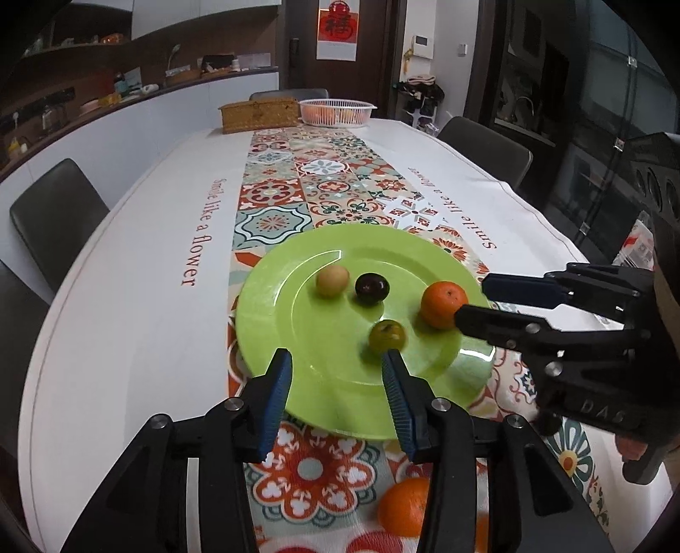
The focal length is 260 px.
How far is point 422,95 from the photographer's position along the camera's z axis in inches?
58.77

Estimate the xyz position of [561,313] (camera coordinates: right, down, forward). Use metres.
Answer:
(0.282, 0.031, 0.237)

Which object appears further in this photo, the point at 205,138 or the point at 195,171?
the point at 205,138

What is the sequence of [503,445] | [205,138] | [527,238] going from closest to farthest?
1. [503,445]
2. [527,238]
3. [205,138]

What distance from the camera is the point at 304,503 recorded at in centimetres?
12.0

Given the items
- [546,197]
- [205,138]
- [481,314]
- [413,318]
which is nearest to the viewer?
[481,314]

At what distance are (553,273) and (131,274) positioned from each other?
40.4 cm

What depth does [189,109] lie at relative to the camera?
121.1cm

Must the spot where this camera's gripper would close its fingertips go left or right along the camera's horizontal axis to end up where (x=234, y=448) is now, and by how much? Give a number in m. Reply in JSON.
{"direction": "left", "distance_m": 0.029}

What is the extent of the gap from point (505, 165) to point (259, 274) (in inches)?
25.84

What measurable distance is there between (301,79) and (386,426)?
91.86 inches

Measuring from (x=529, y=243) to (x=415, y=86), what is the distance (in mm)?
1881

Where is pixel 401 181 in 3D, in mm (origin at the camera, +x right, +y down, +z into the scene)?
(116, -195, 435)

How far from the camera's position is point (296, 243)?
0.257 metres

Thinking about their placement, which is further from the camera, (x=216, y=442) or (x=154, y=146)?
(x=154, y=146)

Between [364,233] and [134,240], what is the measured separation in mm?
325

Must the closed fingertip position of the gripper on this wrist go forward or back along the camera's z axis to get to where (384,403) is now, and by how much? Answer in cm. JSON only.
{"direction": "forward", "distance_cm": 2.9}

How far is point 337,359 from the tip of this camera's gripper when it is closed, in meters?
0.062

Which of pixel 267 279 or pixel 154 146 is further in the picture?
pixel 154 146

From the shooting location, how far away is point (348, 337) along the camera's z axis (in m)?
0.204

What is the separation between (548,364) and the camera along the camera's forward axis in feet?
0.229

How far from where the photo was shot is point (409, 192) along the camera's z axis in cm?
40.3

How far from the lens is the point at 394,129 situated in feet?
2.561

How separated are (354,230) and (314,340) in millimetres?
136

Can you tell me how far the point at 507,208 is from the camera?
415 mm

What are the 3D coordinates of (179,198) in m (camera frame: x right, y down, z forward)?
(-0.272, -0.157, 0.375)

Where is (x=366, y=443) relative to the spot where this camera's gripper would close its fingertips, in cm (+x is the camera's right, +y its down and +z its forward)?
(2.0, 6.7, 2.1)
